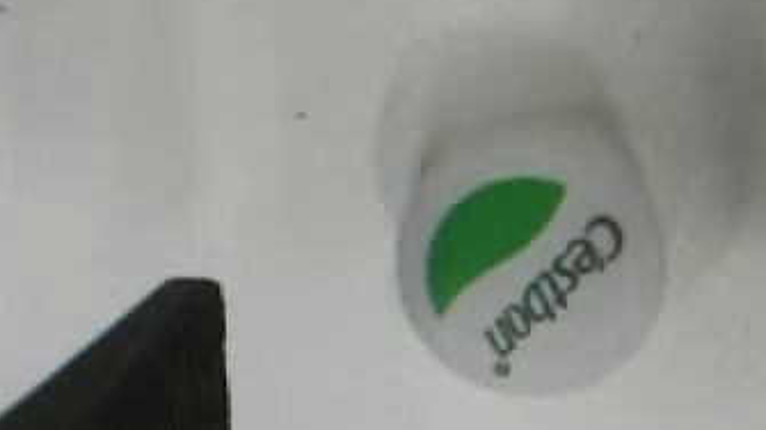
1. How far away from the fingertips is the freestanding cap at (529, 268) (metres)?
About 0.010 metres
